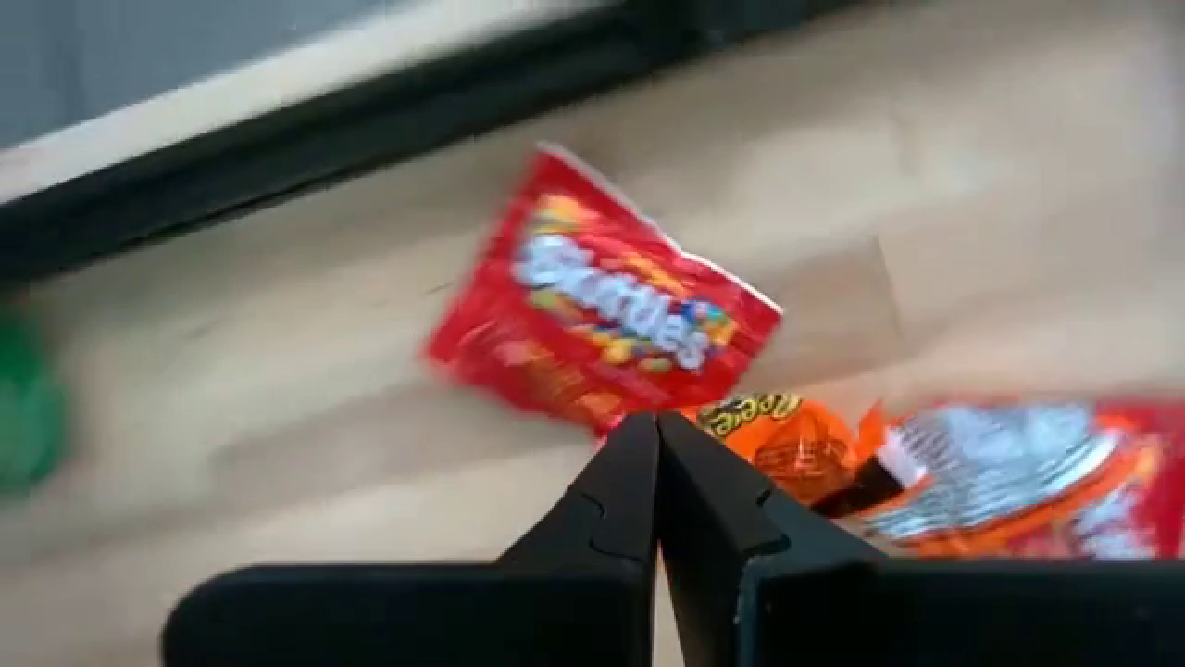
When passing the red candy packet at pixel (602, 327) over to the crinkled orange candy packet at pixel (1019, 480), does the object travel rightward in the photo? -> yes
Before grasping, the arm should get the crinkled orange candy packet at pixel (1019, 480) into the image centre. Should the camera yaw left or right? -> right
